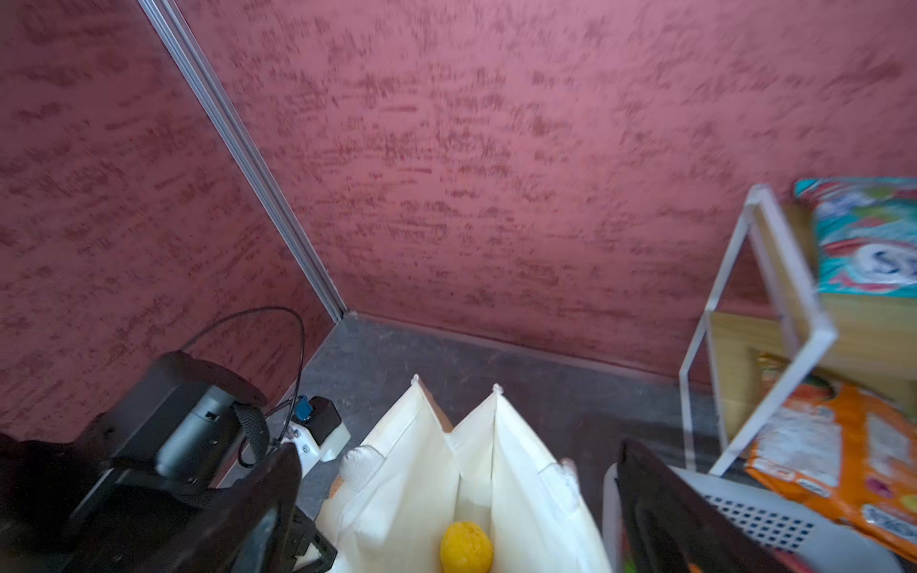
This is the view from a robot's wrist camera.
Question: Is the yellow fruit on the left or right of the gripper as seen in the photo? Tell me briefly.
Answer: Confirmed: right.

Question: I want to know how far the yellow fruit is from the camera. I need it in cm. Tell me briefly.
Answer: The yellow fruit sits about 42.2 centimetres away.

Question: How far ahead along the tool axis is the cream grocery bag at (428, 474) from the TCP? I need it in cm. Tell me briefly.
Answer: 19.5 centimetres from the fingertips.

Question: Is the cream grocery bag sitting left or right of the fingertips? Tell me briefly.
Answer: Pretty sure it's left.

